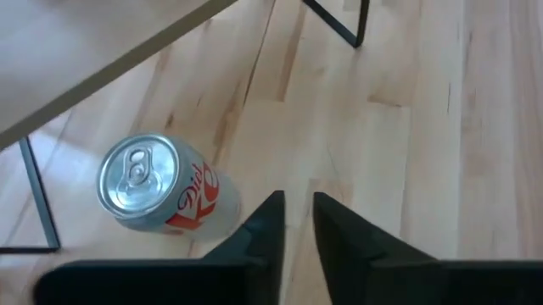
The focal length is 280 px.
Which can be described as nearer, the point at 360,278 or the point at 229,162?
the point at 360,278

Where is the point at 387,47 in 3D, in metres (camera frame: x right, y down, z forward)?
(0.127, -0.121, 0.306)

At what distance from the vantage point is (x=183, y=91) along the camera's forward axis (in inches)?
12.95

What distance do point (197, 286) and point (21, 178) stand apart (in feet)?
1.35

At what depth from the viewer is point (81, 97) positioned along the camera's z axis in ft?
0.56

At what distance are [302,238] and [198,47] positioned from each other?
0.863 ft

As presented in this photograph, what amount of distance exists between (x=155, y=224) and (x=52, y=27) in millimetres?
152

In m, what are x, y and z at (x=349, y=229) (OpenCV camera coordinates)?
(0.020, 0.020, 0.072)

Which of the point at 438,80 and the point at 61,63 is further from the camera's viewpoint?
the point at 438,80

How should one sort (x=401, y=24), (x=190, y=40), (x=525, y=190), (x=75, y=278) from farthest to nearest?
(x=190, y=40)
(x=401, y=24)
(x=525, y=190)
(x=75, y=278)

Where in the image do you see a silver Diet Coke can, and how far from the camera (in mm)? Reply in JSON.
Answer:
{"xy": [157, 194], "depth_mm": 155}

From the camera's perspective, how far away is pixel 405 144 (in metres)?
0.27

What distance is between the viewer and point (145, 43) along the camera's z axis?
167mm

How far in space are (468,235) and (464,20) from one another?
233 mm

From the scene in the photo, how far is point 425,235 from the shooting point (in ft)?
0.78

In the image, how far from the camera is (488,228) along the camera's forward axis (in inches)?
9.07

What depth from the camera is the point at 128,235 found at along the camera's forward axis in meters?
0.28

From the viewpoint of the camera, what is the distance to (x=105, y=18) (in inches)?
7.02
